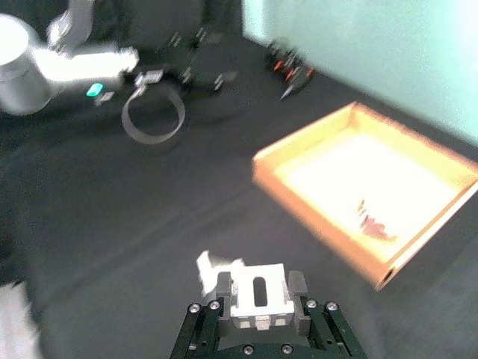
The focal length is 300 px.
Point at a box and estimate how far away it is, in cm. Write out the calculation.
Position in the image: (374, 188)
Edge pixels: (310, 124), (434, 233)
Size in pixels = √((434 − 310)² + (233 − 124)²) = 165 px
Actual size ≈ 20.6 cm
Distance = focal length × actual size / size in pixels = 300 × 20.6 / 165 = 37.5 cm
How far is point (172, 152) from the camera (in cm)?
43.4
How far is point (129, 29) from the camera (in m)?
0.822
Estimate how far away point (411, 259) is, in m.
0.311
